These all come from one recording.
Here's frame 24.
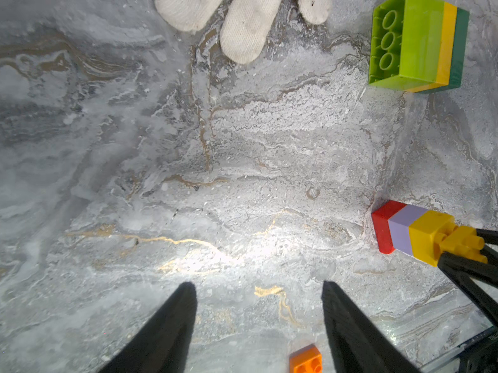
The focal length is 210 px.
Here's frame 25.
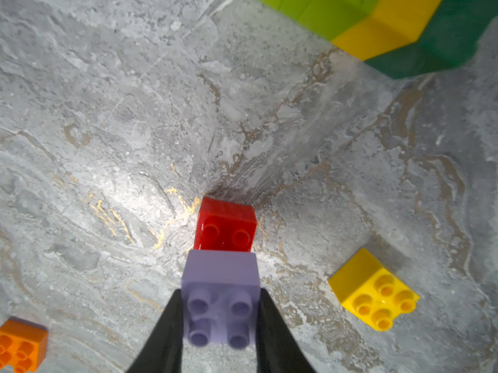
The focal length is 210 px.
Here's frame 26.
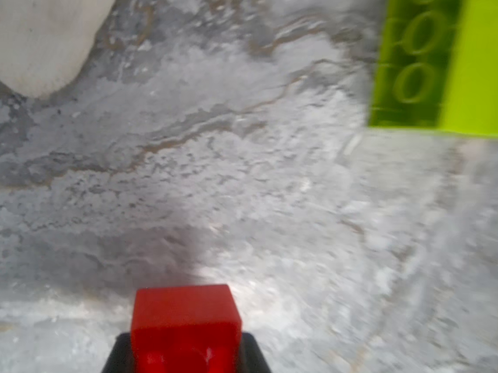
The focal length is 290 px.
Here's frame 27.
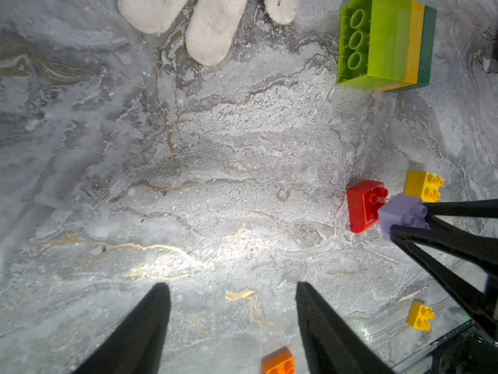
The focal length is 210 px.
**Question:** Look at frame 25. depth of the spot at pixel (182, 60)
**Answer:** The spot at pixel (182, 60) sits about 0.102 meters away.

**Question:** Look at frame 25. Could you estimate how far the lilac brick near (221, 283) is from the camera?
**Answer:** The depth is 0.080 meters.

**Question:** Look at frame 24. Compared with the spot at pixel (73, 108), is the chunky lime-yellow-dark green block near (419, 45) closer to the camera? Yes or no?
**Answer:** No.

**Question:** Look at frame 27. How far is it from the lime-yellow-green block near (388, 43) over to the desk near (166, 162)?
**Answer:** Around 0.207 meters.

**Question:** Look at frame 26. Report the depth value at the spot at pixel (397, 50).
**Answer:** Roughly 0.129 meters.

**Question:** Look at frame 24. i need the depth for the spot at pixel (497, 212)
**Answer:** I'd say 0.299 meters.

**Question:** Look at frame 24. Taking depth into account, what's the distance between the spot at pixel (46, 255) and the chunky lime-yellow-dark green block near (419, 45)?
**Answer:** It comes to 0.308 meters.

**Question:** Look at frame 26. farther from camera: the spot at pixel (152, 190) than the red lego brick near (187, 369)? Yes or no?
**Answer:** Yes.

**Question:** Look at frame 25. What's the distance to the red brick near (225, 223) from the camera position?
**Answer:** Close to 0.106 meters.

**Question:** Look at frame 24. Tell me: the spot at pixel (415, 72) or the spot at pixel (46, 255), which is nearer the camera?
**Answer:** It looks like the spot at pixel (46, 255) is nearer.

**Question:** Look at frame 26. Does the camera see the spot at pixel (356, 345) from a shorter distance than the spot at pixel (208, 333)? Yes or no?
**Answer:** No.

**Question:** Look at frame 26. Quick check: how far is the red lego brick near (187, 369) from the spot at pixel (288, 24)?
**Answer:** Somewhere around 0.113 meters.

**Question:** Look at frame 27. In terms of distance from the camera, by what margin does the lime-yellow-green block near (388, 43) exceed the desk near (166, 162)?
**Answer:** About 0.038 meters.

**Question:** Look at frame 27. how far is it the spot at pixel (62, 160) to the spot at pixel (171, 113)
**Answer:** approx 0.071 meters

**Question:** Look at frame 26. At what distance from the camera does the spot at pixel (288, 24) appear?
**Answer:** 0.115 meters or so.

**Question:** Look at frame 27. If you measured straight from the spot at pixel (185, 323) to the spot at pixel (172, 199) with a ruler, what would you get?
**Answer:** My estimate is 0.097 meters.

